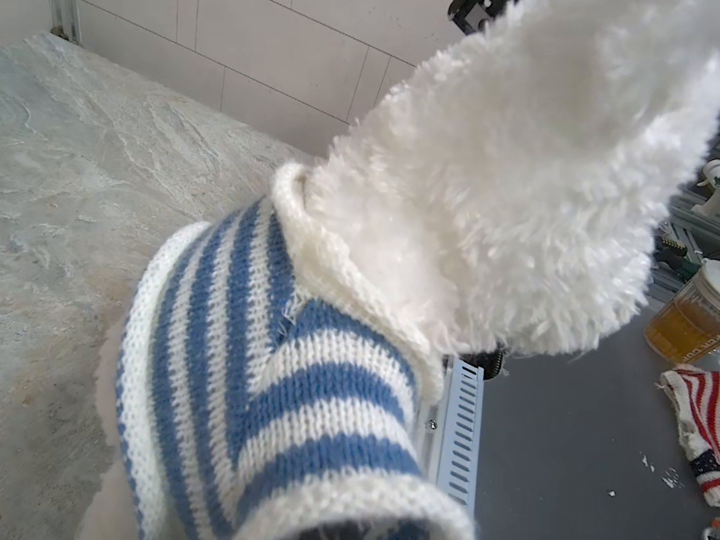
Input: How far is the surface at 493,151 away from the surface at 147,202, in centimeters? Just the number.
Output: 53.9
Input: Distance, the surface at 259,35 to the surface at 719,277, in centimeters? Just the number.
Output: 75.6
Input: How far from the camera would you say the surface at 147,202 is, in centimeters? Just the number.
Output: 54.4
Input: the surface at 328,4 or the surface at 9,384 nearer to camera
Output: surface at 9,384
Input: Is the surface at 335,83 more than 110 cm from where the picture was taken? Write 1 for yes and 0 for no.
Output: 0
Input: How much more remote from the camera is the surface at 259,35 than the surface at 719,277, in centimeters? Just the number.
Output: 10.2
